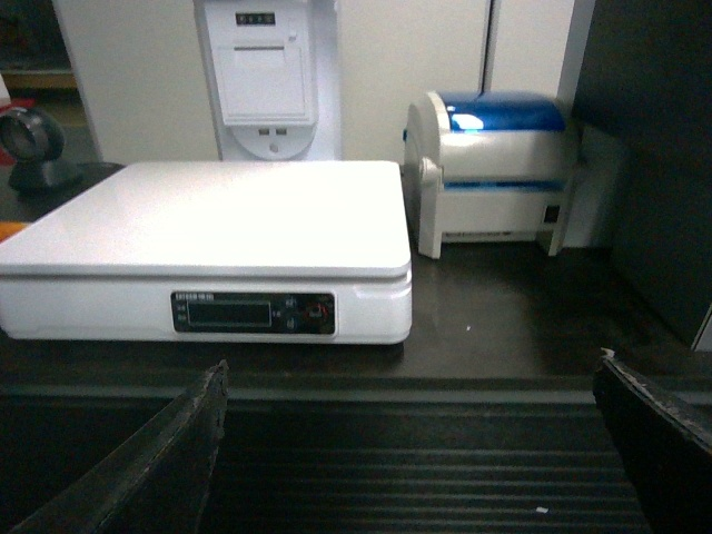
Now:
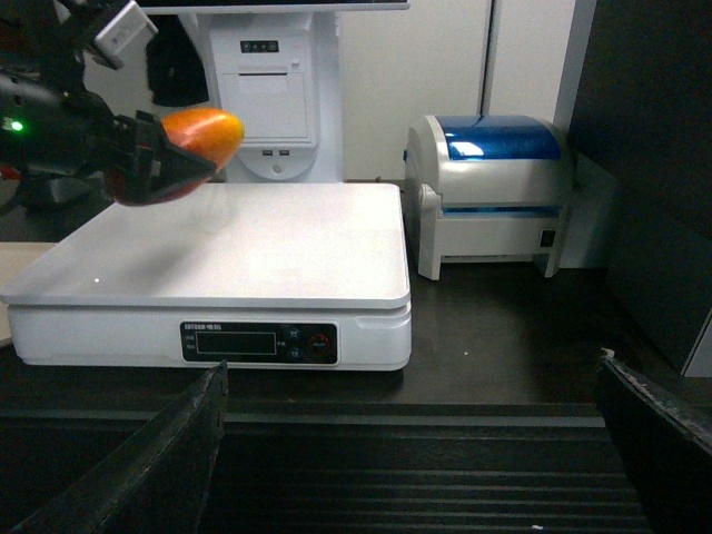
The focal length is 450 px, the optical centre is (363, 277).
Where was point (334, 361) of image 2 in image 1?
[331, 332]
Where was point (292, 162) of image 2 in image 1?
[289, 142]
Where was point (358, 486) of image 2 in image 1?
[357, 466]
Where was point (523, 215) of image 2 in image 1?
[526, 190]
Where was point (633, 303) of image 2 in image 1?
[640, 279]
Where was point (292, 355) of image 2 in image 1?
[287, 326]
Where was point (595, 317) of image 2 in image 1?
[601, 294]
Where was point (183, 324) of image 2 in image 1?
[173, 294]
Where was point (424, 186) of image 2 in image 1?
[425, 159]
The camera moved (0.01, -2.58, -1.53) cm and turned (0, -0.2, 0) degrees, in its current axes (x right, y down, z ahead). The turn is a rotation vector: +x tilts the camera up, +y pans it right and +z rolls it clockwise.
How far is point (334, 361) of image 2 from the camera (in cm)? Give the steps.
Match in image 1: (331, 332)
Lens distortion: small
Corrected for the turn = (331, 332) rotated by (0, 0.2, 0) degrees = (333, 332)
Disparity in y = 332 − 361 = -29 px
Pixels from centre = 332 − 277 = 55 px
Depth = (focal length × move down − pixels from centre × move ahead) / disparity = (450 × (-2.58) − 55 × (-1.53)) / (-29) = (-1161 − (-84.15)) / (-29) = -1076.85 / (-29) = 37.1 cm
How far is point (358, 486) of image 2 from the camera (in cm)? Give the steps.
Match in image 1: (357, 466)
Lens distortion: small
Corrected for the turn = (357, 466) rotated by (0, 0.2, 0) degrees = (359, 466)
Disparity in y = 466 − 486 = -20 px
Pixels from centre = 466 − 277 = 189 px
Depth = (focal length × move down − pixels from centre × move ahead) / disparity = (450 × (-2.58) − 189 × (-1.53)) / (-20) = (-1161 − (-289.17)) / (-20) = -871.83 / (-20) = 43.6 cm
